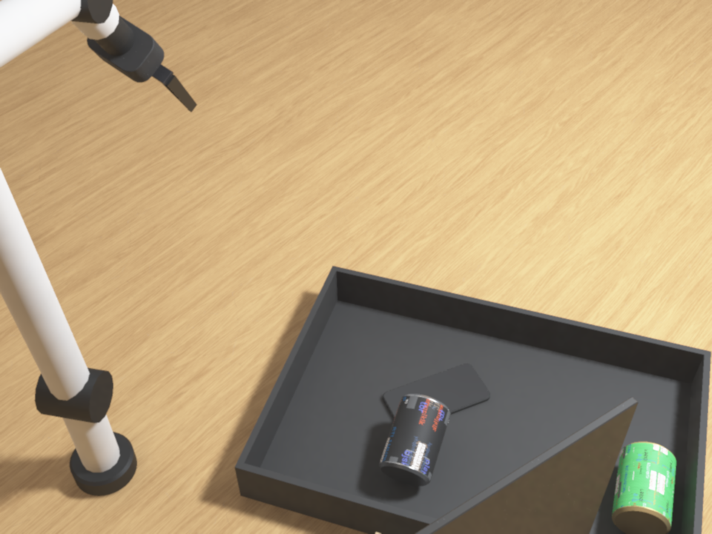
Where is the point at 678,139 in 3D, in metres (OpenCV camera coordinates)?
(0.664, -0.261, 1.780)

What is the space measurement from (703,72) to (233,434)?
135.9 centimetres

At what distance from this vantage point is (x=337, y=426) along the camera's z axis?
129.5cm

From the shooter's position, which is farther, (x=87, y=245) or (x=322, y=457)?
(x=87, y=245)

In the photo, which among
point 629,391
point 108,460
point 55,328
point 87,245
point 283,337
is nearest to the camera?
point 55,328

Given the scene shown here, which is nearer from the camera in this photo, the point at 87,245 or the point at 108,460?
the point at 108,460

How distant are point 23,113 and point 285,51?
0.602m

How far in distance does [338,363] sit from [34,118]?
3.105ft

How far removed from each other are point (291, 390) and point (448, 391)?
0.241 metres

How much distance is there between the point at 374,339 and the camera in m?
1.412

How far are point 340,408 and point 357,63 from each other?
3.162 ft

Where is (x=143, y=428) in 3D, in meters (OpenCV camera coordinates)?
(-0.319, 0.242, 1.300)

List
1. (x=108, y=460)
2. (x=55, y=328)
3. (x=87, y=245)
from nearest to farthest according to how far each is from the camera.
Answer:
(x=55, y=328) < (x=108, y=460) < (x=87, y=245)

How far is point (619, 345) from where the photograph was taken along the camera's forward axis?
1334 mm

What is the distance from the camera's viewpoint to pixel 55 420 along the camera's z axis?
131.2 cm

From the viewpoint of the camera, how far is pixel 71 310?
1469 millimetres

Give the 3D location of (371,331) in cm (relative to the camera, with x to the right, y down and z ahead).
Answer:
(2.6, 10.7, 142.4)

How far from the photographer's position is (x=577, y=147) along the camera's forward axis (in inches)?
69.48

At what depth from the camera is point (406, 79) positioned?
194.6cm

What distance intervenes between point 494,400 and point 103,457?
0.577 meters

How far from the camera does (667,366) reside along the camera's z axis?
1.331 m

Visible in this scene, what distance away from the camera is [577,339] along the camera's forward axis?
1354mm

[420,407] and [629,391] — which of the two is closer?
[420,407]
